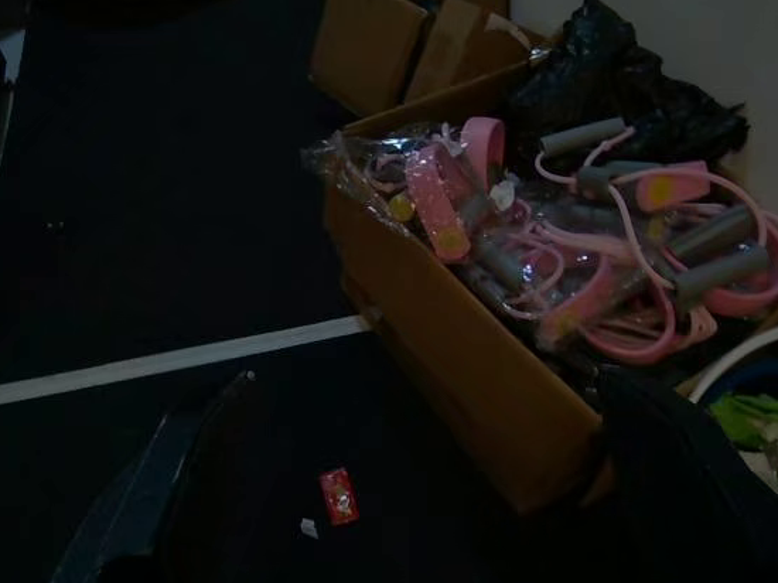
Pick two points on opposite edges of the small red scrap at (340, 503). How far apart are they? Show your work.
Actual size ≈ 6.7 cm
Edge pixels: (332, 471), (346, 522)
Size in pixels = √((346 − 332)² + (522 − 471)²) = 53 px
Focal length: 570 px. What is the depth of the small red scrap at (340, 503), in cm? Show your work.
Depth = focal length × actual size / size in pixels = 570 × 6.7 / 53 = 72.1 cm
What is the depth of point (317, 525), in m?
0.718
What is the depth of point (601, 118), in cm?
69.1
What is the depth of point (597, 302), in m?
0.566
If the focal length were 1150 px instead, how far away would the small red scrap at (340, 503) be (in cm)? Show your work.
Depth = focal length × actual size / size in pixels = 1150 × 6.7 / 53 = 145.4 cm
